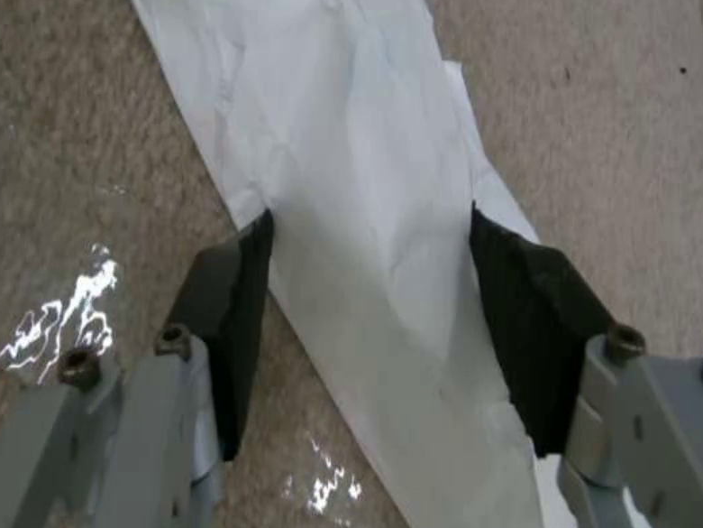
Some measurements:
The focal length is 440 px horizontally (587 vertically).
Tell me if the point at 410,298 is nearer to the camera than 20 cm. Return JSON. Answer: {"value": true}
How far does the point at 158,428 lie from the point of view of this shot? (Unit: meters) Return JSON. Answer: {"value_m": 0.066}
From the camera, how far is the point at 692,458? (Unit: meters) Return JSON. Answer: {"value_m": 0.063}
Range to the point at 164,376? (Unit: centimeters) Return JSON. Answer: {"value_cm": 7.3}
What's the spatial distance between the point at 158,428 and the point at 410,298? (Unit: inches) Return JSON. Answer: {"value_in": 3.3}
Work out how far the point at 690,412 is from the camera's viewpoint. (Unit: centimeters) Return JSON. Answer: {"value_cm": 6.9}
